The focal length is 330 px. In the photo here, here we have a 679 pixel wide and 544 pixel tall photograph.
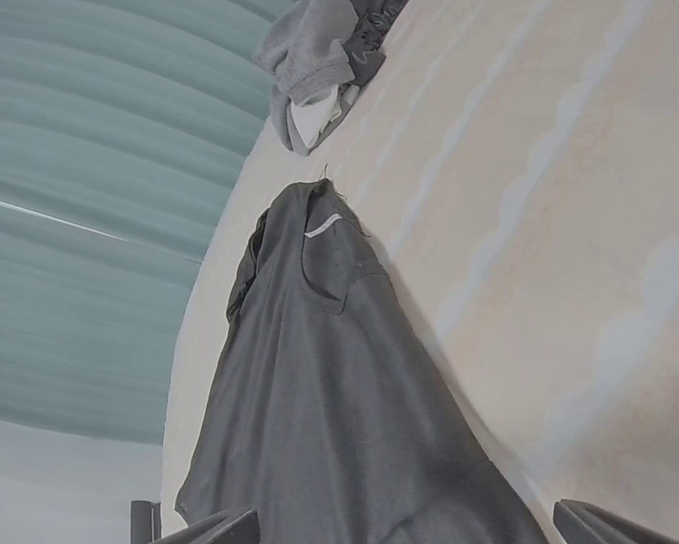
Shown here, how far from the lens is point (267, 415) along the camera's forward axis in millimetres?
279

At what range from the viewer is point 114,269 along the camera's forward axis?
5.650 feet

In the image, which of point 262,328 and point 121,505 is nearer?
point 262,328

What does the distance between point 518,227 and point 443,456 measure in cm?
10.5

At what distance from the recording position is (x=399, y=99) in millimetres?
287

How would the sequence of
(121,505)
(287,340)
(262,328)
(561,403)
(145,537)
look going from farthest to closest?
1. (121,505)
2. (145,537)
3. (262,328)
4. (287,340)
5. (561,403)

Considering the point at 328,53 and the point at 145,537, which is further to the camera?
the point at 145,537

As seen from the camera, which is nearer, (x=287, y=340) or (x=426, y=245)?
(x=426, y=245)

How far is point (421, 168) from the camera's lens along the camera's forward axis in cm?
21.6

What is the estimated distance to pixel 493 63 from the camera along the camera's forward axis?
0.19 m

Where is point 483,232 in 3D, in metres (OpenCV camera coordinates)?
(0.068, -0.021, 0.150)

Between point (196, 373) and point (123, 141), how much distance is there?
132.4 centimetres

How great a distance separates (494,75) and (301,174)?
12.32 inches

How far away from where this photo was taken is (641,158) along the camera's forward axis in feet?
0.30

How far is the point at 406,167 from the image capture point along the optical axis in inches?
9.23

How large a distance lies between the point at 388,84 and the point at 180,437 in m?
0.89

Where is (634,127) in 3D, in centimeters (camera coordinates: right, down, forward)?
(11.2, -6.5, 9.6)

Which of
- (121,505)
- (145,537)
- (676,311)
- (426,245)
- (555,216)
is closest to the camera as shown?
(676,311)

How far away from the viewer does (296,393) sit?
0.24 m

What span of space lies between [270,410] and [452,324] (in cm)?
20.1

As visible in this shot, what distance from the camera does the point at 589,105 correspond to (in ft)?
0.39

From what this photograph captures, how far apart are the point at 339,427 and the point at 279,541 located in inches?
4.68

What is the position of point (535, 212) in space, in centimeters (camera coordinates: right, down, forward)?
(8.3, -2.9, 12.7)
